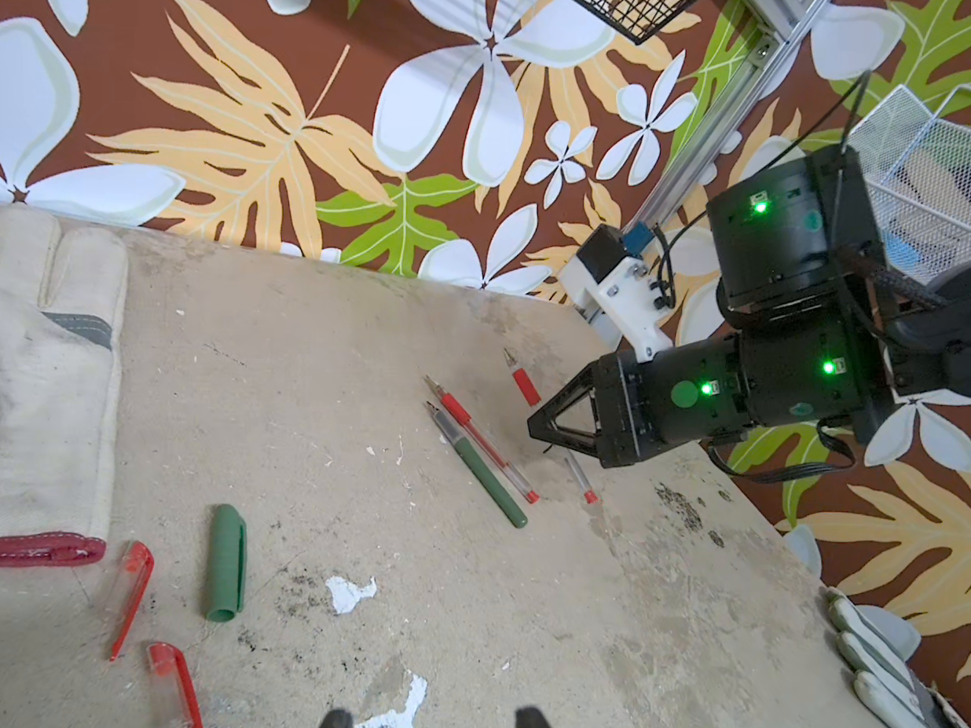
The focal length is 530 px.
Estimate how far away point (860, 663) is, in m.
0.477
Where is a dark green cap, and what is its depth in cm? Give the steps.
Pixel: (226, 561)
Endpoints: (222, 622), (230, 505)
Size in pixels = sqrt((230 - 222)**2 + (622 - 505)**2) = 117 px
True size ~ 5.6 cm
Depth = focal length * true size / size in pixels = 530 * 5.6 / 117 = 25.4 cm
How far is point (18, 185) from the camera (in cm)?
39.6
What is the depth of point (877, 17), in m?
0.578
